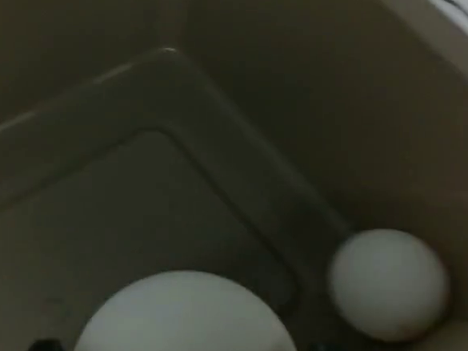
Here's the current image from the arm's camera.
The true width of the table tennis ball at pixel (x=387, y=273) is 4 cm.
